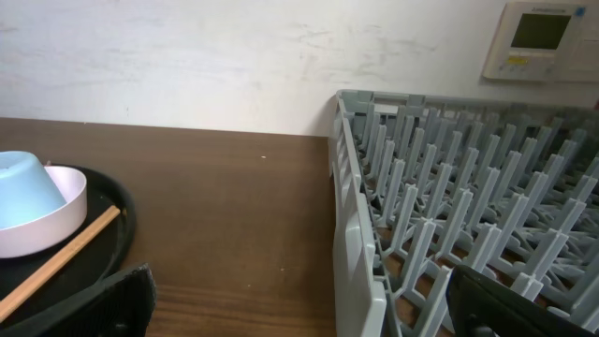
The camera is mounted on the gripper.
Does the left side of the frame lie nearer to the cup at [22, 187] than the right side does?
Yes.

From the wrist camera's view, if the gripper slides right, is it moving away from or toward the cup at [22, 187]?
Away from.

